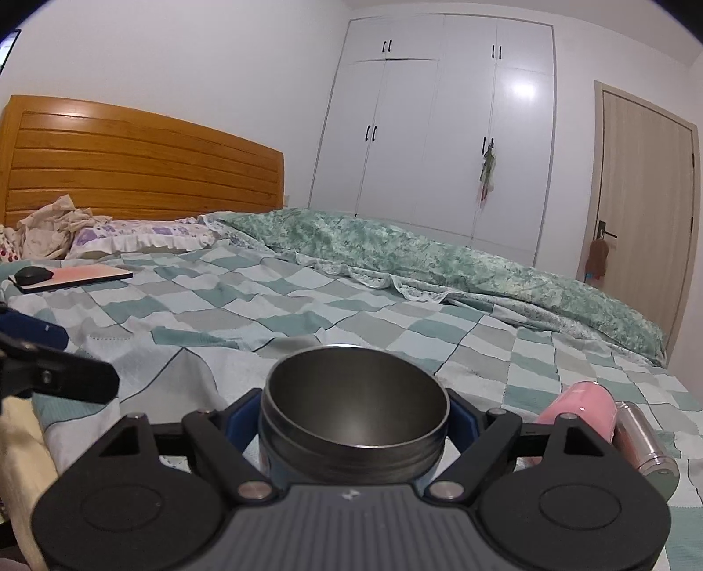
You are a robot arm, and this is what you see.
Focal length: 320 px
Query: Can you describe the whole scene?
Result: This is a bedroom with white walls, tall white built-in cupboards and a light wood door. A bed with a wooden headboard has a checkered cover and a bunched-up green patterned cover along its far side. In front, black gripper jaws hold an open metal container, with a pink cylinder and a metallic one lying to the right.
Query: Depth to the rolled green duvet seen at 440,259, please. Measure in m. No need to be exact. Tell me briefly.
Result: Maybe 1.03 m.
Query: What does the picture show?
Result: A gripper holds a round metal container over a bed, with white cupboards and a door behind.
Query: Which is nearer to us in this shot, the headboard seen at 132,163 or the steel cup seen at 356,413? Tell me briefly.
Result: That would be the steel cup.
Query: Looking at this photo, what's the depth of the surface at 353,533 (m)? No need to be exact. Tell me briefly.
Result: Somewhere near 0.05 m.
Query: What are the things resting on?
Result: A bed with a checkered cover
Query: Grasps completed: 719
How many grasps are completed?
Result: 719 grasps
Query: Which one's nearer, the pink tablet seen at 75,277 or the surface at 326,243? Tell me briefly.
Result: The pink tablet seen at 75,277, I think.
